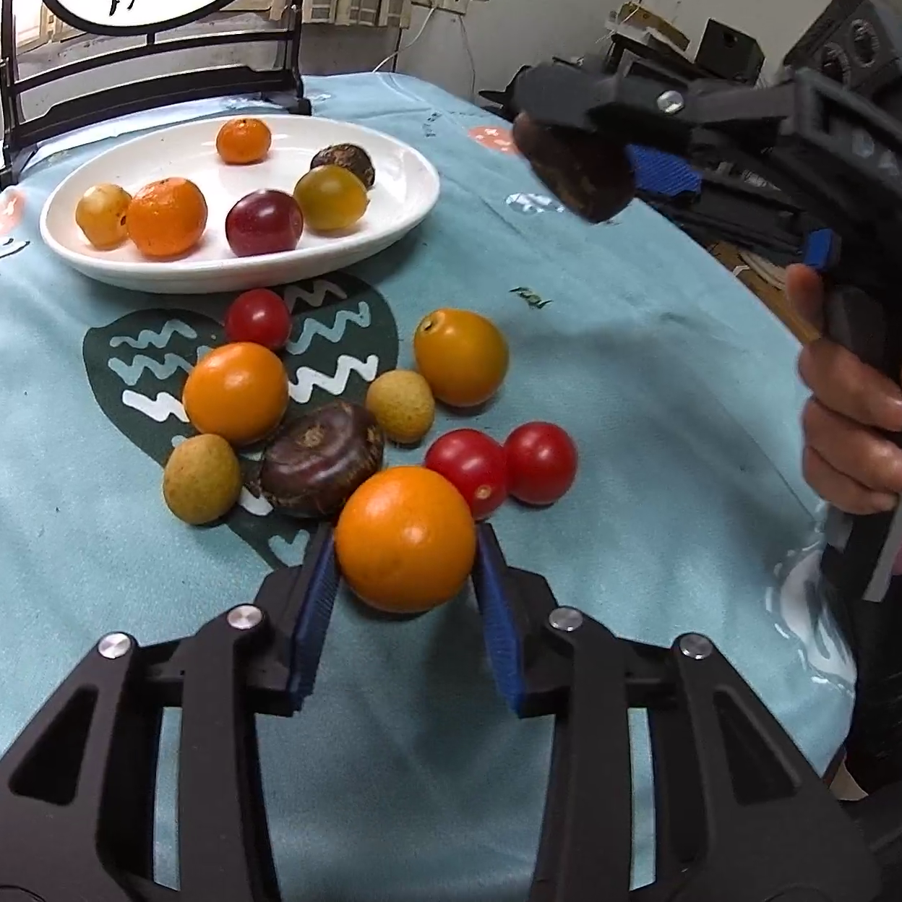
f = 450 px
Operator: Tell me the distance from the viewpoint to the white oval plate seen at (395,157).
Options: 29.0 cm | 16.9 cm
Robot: 29.0 cm
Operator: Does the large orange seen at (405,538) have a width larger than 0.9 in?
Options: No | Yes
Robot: Yes
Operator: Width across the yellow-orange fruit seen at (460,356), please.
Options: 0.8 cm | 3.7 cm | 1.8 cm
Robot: 3.7 cm
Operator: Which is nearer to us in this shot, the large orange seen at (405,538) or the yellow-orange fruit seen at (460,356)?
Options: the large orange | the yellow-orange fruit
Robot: the large orange
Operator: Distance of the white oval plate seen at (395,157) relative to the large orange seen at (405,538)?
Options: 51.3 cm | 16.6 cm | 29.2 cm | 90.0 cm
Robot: 29.2 cm
